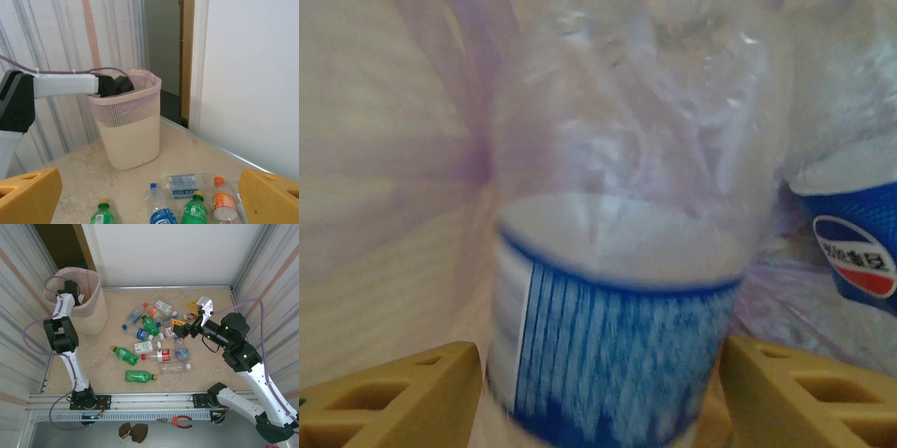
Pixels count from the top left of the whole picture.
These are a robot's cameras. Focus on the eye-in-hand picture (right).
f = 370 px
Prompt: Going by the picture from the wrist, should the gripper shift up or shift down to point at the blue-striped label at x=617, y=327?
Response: up

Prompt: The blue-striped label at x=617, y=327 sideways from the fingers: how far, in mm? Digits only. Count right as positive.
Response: 4

